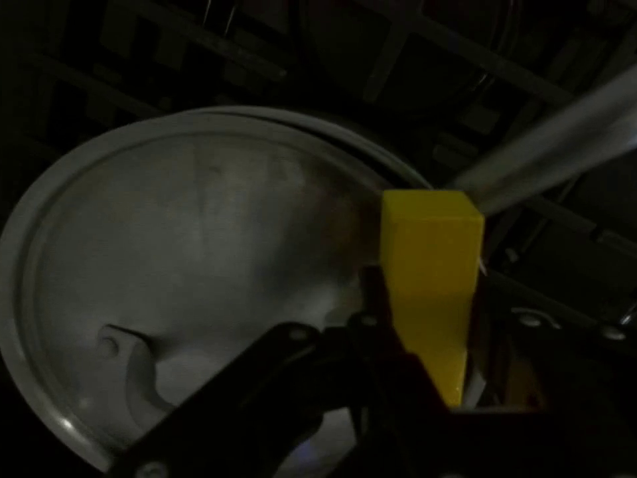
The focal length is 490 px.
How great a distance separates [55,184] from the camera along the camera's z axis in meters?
0.19

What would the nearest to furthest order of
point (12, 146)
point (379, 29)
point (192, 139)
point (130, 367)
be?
1. point (192, 139)
2. point (130, 367)
3. point (379, 29)
4. point (12, 146)

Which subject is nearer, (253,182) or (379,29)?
(253,182)

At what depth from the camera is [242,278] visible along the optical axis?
0.21 m

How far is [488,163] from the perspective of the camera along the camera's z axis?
171 mm

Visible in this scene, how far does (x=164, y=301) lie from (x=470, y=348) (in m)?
0.13

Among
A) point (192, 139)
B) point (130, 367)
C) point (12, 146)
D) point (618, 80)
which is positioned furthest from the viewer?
point (12, 146)

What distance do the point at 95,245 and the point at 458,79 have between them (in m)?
0.19

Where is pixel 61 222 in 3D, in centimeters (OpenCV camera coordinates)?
(-10.5, -0.7, 20.2)

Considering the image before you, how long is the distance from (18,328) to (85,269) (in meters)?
0.04

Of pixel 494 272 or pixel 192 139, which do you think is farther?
pixel 494 272

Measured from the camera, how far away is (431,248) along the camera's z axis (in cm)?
14.8

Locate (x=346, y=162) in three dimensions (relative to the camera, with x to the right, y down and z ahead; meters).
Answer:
(0.010, -0.029, 0.181)

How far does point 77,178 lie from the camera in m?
0.19

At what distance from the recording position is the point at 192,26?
25.3 cm

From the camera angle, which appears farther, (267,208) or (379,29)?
(379,29)

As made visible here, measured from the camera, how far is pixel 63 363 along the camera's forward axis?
0.23m

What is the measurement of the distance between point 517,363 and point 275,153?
114mm

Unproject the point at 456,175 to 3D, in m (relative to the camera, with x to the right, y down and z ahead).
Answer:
(0.052, -0.024, 0.180)

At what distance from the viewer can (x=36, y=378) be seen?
223 mm

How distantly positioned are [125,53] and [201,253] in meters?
0.16

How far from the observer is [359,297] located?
8.05 inches
